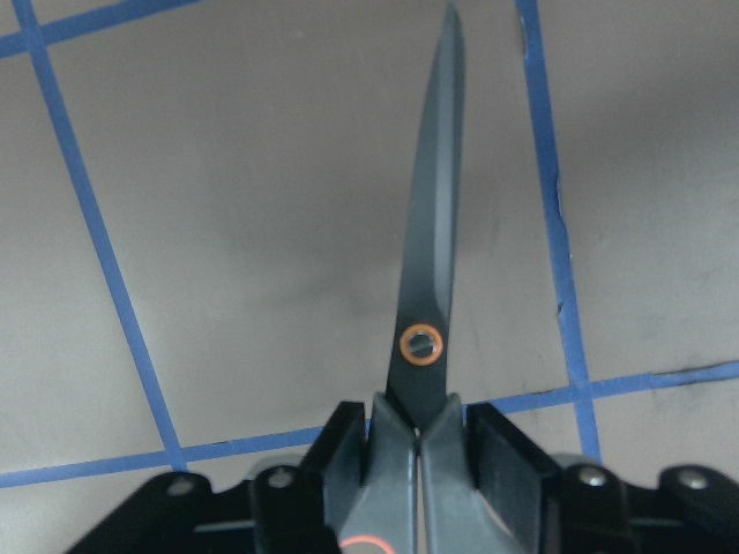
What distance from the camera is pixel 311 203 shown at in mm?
283

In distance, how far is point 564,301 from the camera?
0.929 feet

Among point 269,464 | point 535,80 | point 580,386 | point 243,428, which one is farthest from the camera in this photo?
point 243,428

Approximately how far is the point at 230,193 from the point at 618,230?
0.666 ft

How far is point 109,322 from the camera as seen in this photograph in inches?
12.12

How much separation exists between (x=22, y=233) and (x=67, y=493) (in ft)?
0.541

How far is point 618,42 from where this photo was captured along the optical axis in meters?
0.255

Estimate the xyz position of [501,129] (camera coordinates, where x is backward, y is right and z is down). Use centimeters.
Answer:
(-26.7, 6.4, -7.3)

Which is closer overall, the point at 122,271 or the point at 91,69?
the point at 91,69

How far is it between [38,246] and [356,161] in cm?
18.7

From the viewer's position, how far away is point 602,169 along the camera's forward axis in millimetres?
268

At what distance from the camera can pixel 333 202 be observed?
0.282m

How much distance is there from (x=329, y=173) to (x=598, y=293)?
155 mm

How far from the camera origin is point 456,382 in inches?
11.70

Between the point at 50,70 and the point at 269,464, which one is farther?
the point at 50,70

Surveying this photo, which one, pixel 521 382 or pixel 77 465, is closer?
pixel 521 382

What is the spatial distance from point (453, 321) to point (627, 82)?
0.481 ft

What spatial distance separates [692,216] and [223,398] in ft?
0.893

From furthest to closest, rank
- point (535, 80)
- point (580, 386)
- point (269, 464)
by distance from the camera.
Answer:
1. point (580, 386)
2. point (535, 80)
3. point (269, 464)

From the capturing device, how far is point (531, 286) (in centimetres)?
28.3

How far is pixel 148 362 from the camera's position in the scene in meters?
0.311

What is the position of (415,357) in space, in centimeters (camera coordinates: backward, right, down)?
(-13.9, 1.1, 2.1)

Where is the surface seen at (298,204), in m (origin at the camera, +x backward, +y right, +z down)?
(-0.283, -0.040, -0.037)
